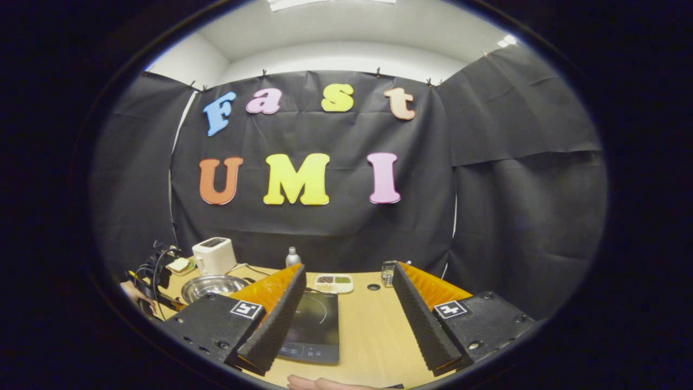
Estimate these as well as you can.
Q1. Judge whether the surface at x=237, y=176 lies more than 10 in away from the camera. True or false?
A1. true

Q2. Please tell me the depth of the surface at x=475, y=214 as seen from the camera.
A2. 720 mm

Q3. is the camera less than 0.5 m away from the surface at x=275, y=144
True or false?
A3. false

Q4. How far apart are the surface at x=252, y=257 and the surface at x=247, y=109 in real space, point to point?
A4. 1074 mm

